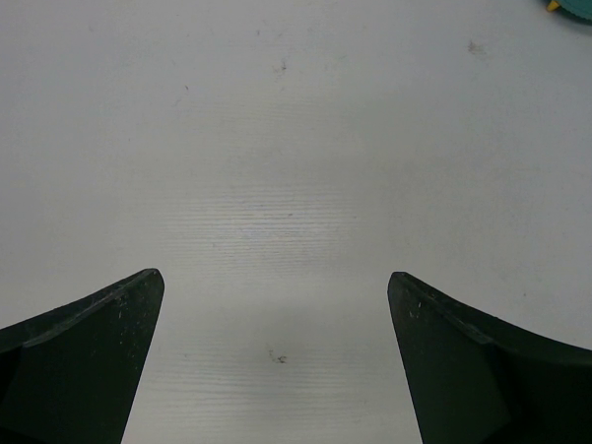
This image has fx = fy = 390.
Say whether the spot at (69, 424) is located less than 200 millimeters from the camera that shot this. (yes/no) yes
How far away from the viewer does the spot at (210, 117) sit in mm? approx. 367 millimeters
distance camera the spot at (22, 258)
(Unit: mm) approx. 340 millimeters
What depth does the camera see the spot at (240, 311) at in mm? approx. 342 millimeters
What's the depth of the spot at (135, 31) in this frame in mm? approx. 376 millimeters
